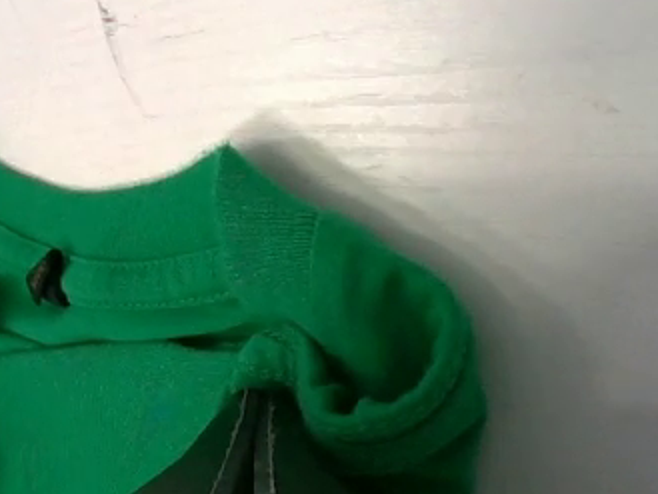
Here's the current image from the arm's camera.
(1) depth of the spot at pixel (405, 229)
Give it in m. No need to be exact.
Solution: Roughly 0.12 metres
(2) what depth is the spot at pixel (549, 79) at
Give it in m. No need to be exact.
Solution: Roughly 0.10 metres
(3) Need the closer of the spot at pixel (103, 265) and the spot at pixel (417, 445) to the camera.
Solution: The spot at pixel (417, 445)
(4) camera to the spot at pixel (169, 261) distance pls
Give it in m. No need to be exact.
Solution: Roughly 0.16 metres
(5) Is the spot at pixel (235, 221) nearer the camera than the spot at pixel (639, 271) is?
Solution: No
